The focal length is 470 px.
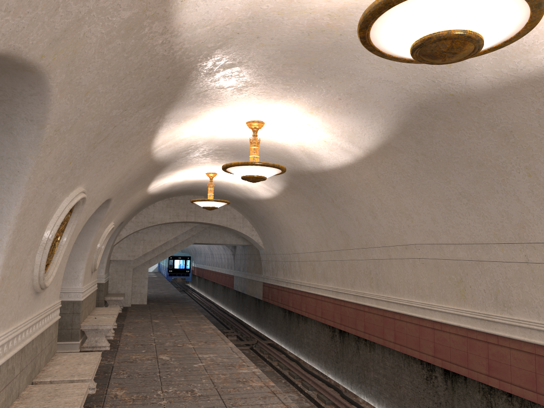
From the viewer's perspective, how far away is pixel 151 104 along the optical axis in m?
4.87

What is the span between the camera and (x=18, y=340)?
4455 millimetres

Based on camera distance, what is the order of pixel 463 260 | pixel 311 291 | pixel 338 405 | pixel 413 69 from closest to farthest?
pixel 413 69 < pixel 463 260 < pixel 338 405 < pixel 311 291

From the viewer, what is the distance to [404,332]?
823 cm

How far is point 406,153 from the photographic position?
6544mm

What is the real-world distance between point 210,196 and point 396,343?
228 inches

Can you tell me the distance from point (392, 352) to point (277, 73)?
19.2 ft

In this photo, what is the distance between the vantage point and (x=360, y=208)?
29.2 feet

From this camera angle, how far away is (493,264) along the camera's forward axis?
6108mm

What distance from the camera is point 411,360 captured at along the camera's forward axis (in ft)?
26.8

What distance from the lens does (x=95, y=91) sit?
3419 millimetres

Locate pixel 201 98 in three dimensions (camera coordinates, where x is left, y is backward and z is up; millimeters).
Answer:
(852, -5657, 1266)

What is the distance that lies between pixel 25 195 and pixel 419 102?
415 cm

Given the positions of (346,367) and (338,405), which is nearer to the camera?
(338,405)

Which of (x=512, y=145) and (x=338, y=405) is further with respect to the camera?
(x=338, y=405)

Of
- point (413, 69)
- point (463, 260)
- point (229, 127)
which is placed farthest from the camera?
point (229, 127)

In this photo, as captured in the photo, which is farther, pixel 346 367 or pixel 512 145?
pixel 346 367

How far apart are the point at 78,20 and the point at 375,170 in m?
5.77

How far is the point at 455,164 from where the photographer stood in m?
5.93

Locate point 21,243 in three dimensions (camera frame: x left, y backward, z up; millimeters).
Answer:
(2103, -3955, -332)

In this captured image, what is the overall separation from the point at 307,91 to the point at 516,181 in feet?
8.72

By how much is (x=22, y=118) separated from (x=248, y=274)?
17547mm

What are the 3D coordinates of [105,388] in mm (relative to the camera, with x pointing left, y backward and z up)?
(2366, -6713, -2623)
